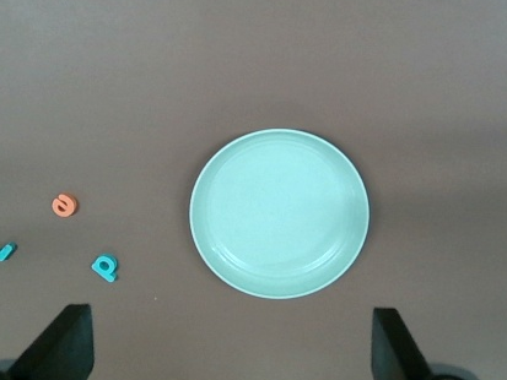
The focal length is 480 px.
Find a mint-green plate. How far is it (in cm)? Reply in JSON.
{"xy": [280, 204], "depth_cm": 54.5}
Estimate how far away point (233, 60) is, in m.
0.518
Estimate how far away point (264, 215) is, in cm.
54.7
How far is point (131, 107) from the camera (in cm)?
52.8
